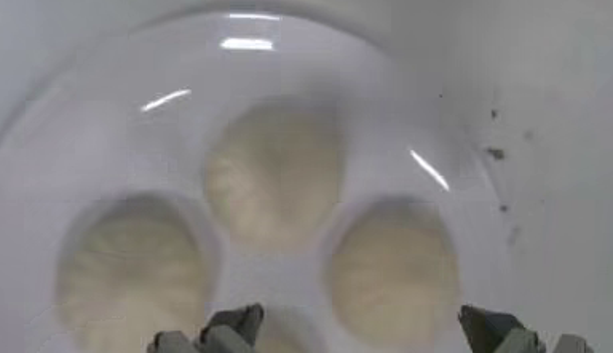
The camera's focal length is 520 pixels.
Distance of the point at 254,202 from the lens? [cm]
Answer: Roughly 32.0 centimetres.
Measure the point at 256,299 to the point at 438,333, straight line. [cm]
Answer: Roughly 11.8 centimetres.
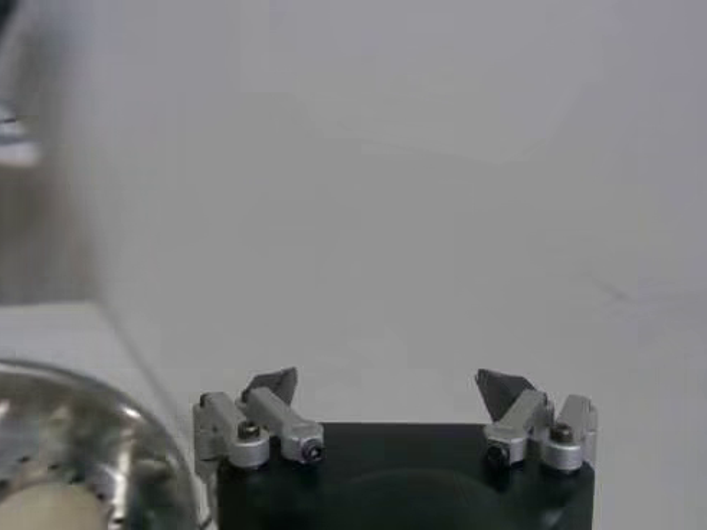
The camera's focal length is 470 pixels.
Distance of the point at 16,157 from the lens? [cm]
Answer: Roughly 75.1 centimetres.
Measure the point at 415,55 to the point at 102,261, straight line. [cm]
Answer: Roughly 68.2 centimetres.
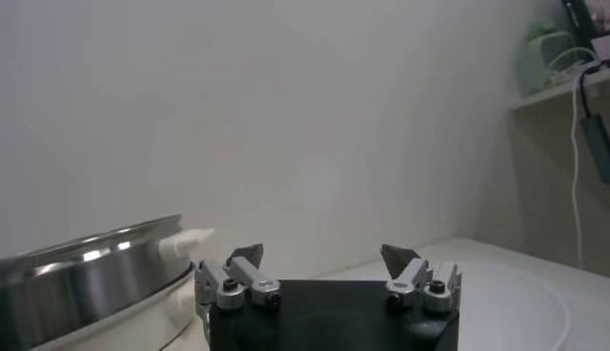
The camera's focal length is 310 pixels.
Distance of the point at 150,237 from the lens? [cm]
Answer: Roughly 32.3 centimetres.
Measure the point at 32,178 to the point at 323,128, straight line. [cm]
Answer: Roughly 63.9 centimetres.
